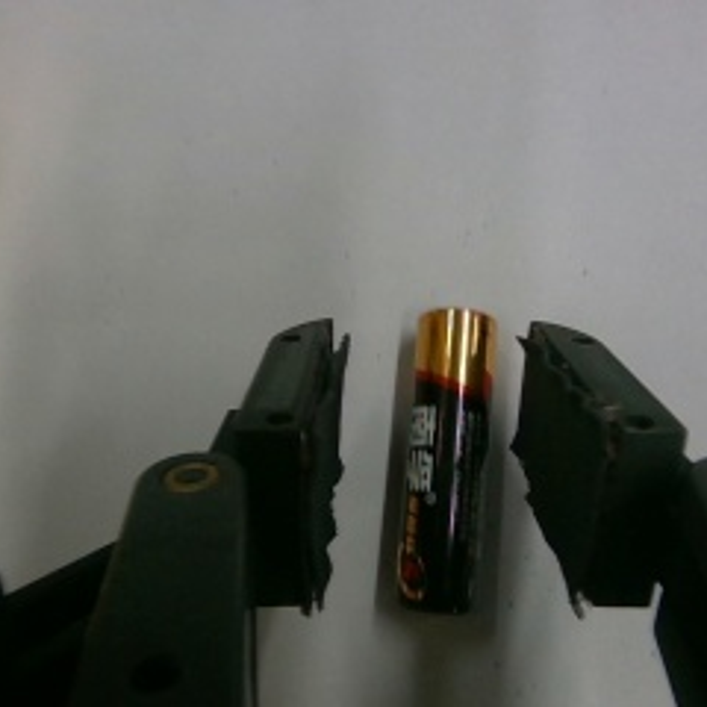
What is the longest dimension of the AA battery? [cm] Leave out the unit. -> 5
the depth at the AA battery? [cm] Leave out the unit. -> 10
